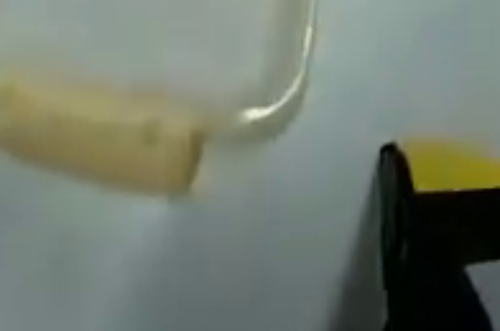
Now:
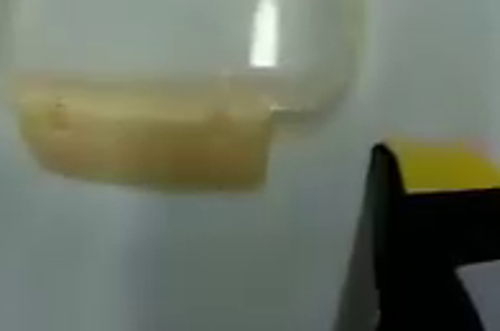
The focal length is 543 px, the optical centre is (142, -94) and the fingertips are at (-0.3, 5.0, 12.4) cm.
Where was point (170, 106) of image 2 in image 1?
[109, 109]
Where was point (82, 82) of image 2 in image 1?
[40, 74]
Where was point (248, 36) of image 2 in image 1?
[201, 55]
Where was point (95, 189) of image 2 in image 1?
[38, 174]
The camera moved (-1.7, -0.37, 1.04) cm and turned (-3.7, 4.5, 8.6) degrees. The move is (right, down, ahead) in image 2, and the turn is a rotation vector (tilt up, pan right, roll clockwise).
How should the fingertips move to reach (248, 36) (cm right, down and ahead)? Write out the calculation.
Match in image 1: (201, 55)
Lens distortion: small
Corrected for the turn = (201, 55) rotated by (3.7, -4.5, -8.6) degrees = (176, 10)
Disparity in x = 176 − 248 = -72 px
Pixels from centre = 176 − 142 = 34 px
Depth = (focal length × move right − pixels from centre × move ahead) ÷ disparity = (543 × (-1.7) − 34 × 1.04) ÷ (-72) = (-923.1 − 35.36) ÷ (-72) = -958.46 ÷ (-72) = 13.3 cm
Right of the camera ≈ 2.7 cm
Down from the camera ≈ 3.3 cm
Offset = (right, down, depth) − fingertips = (2.7, 3.3, 13.3) − (-0.3, 5.0, 12.4) = (3.0, -1.7, 0.9) cm
Between the fingers? maybe
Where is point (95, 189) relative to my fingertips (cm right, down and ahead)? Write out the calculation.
Match in image 1: (38, 174)
Lens distortion: large, but it mostly cancels out here
Corrected for the turn = (38, 174) rotated by (3.7, -4.5, -8.6) degrees = (35, 151)
Disparity in x = 35 − 95 = -60 px
Pixels from centre = 35 − 142 = -107 px
Depth = (focal length × move right − pixels from centre × move ahead) ÷ disparity = (543 × (-1.7) − (-107) × 1.04) ÷ (-60) = (-923.1 − (-111.28)) ÷ (-60) = -811.82 ÷ (-60) = 13.5 cm
Right of the camera ≈ -1.3 cm
Down from the camera ≈ 7.8 cm
Offset = (right, down, depth) − fingertips = (-1.3, 7.8, 13.5) − (-0.3, 5.0, 12.4) = (-1.0, 2.8, 1.1) cm
Between the fingers? no
